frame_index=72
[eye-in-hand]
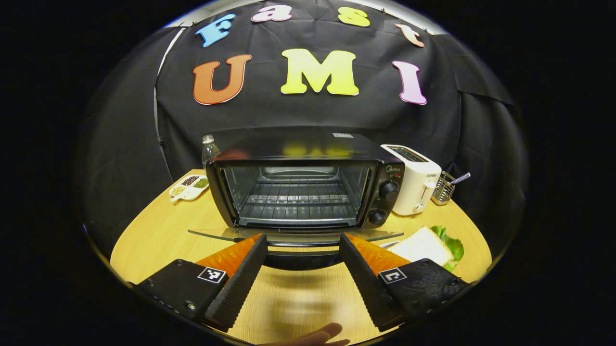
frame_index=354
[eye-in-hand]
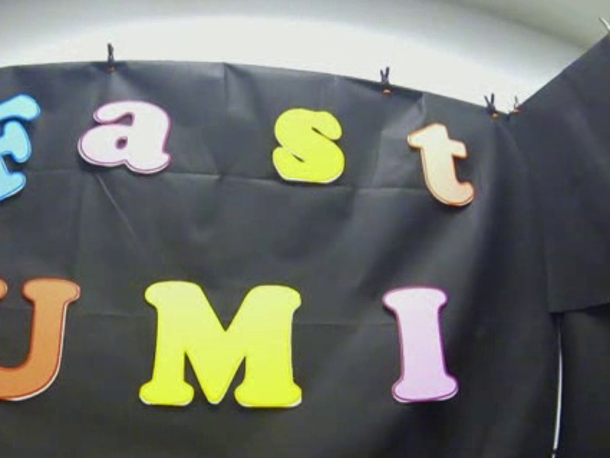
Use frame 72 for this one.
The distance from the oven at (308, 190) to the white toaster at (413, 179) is 0.26 metres.
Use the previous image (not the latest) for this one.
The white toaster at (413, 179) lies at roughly 0.27 metres from the camera.
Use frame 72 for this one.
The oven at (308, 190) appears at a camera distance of 0.39 metres.
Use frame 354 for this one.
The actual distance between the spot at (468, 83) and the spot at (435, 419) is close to 1.21 metres.
